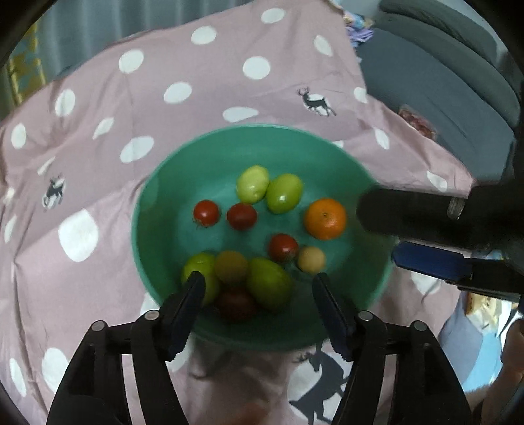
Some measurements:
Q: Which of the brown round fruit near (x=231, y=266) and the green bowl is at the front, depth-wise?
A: the brown round fruit
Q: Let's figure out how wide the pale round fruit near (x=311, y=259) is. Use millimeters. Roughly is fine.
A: 26 mm
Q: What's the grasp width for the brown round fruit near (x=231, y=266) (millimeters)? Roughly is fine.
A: 26 mm
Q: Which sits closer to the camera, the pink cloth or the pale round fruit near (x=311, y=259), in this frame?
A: the pale round fruit
